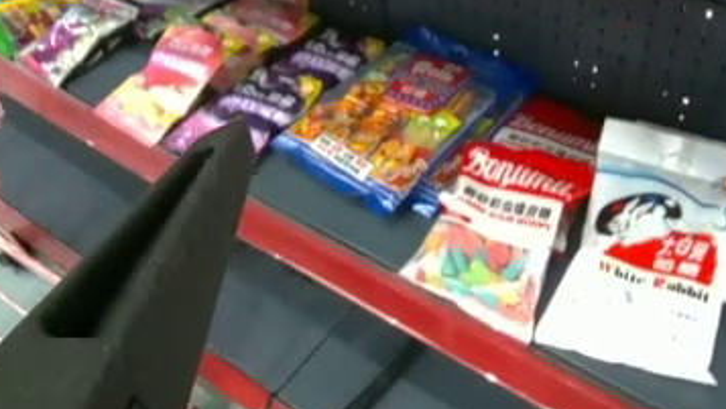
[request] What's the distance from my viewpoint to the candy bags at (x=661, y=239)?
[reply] 53.4 cm, roughly.
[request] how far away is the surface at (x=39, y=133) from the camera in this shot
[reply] I'd say 142.1 cm.
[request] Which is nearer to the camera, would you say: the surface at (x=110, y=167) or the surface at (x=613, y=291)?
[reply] I'd say the surface at (x=613, y=291).
